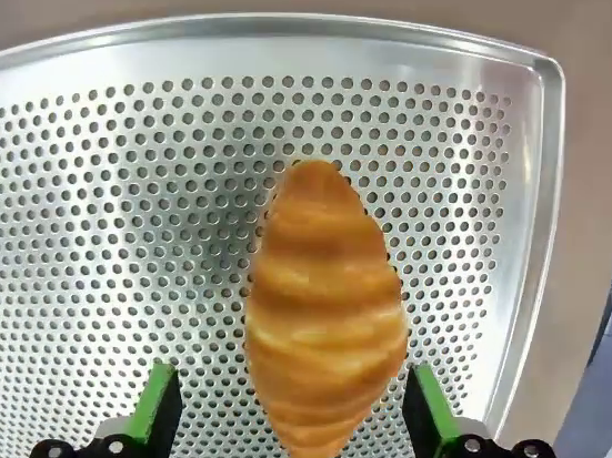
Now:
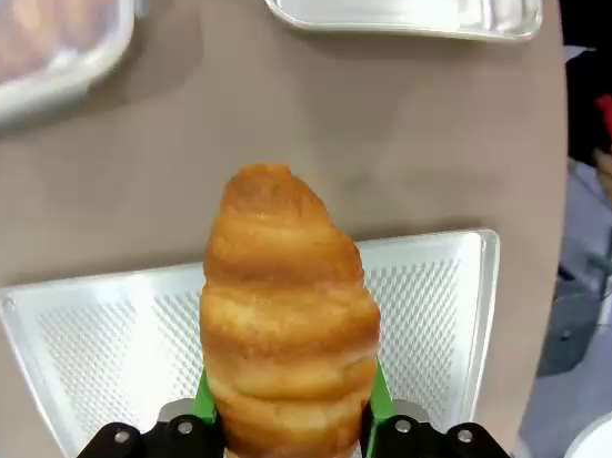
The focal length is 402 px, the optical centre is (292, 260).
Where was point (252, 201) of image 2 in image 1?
moved
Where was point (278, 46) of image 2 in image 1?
out of view
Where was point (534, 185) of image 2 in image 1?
[596, 19]
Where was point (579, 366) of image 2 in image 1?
hidden
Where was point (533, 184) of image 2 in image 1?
[595, 17]
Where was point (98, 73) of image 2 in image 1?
out of view
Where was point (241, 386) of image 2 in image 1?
moved
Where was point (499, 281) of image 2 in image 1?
[563, 148]
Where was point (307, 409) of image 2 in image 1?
moved
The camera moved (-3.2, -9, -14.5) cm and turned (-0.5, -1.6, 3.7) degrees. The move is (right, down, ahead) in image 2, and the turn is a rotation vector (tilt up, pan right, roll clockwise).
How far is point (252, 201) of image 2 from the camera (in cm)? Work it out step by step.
Same point in image 1: it moved, so can't triangulate
Depth ≈ 10.6 cm
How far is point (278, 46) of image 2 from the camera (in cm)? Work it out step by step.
Same point in image 1: out of view, so can't triangulate
Depth ≈ 23.9 cm
